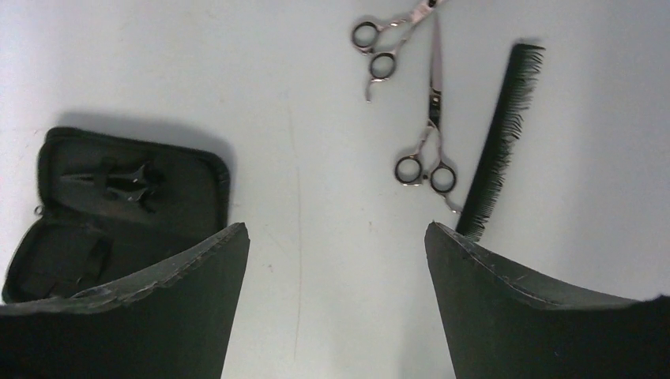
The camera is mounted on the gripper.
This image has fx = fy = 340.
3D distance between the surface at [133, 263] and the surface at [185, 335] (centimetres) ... 30.4
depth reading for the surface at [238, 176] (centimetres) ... 32.9
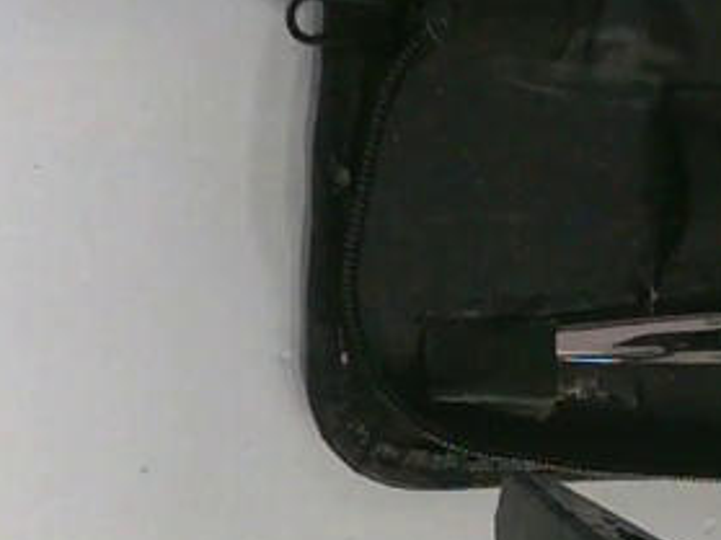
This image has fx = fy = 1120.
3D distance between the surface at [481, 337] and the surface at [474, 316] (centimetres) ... 0.5
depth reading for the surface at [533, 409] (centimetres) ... 23.8
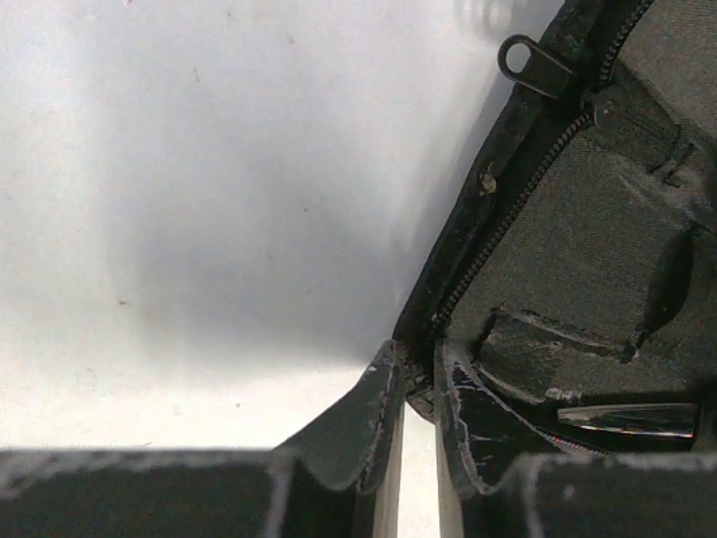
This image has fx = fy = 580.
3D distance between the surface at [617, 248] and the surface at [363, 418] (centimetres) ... 10.1
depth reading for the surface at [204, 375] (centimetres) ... 13.6
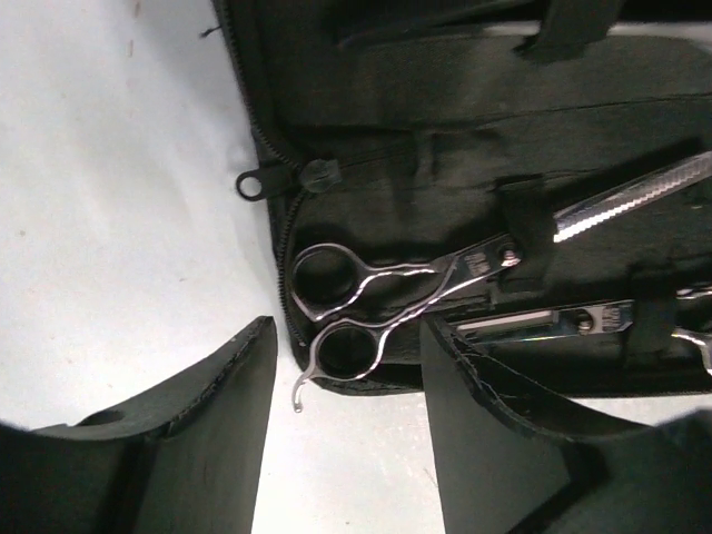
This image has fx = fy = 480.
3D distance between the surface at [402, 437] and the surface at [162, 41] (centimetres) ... 18.0
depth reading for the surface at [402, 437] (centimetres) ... 21.5
